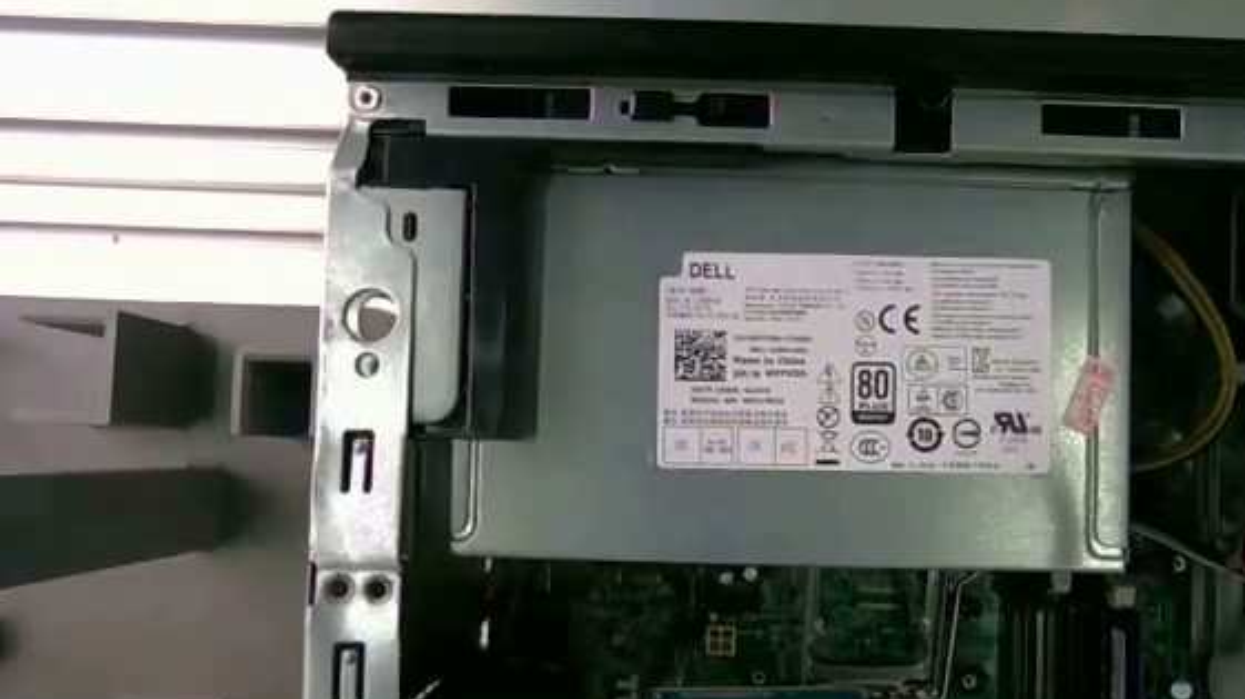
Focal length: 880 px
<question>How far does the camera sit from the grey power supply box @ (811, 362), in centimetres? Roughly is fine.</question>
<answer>17 cm.</answer>
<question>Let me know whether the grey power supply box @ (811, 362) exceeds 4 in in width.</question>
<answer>No.</answer>
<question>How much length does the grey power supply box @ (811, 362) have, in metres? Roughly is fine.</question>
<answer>0.12 m.</answer>
